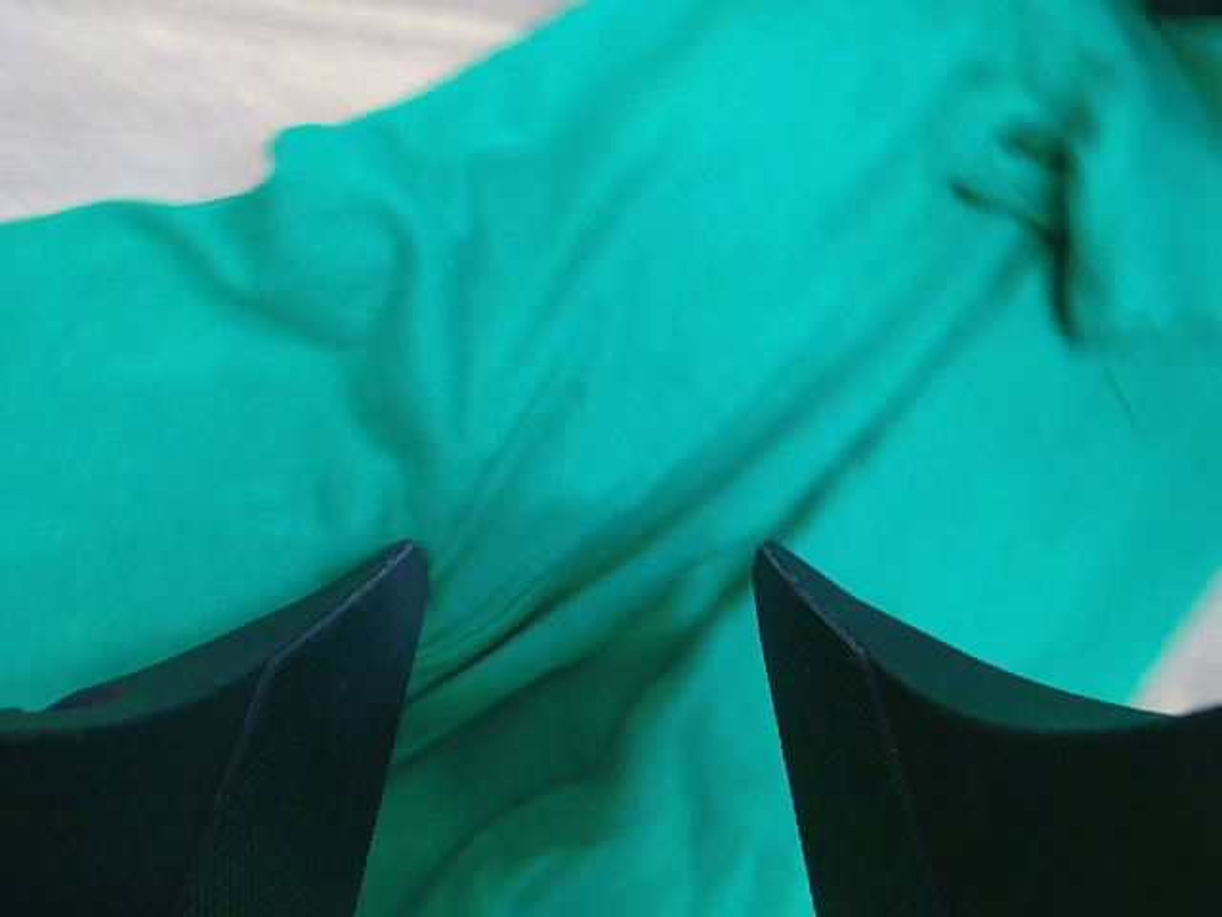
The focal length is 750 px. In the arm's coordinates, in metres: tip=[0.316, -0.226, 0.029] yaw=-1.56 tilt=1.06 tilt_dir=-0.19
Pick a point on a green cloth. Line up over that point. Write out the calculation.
Green cloth: at (850, 281)
Where the gripper would land: (567, 563)
Offset right in the image: about 0.078 m
Offset up in the image: about 0.075 m
Image right, in the arm's axes = (cos(yaw), sin(yaw)) = (cos(-1.56), sin(-1.56)) = (0.011, -1.000)
Image up, in the arm's axes = (-sin(yaw), cos(yaw)) = (1.000, 0.011)
Move = offset right * image right + offset up * image up = 0.078 * (0.011, -1.000) + 0.075 * (1.000, 0.011) = (0.076, -0.077) m
Target = tip + move = (0.316, -0.226) + (0.076, -0.077) = (0.392, -0.303) m
Length of the move = sqrt(0.076^2 + (-0.077)^2) = 0.108 m
Already lined up (within 0.02 m)? 0.108 >= 0.02, so no
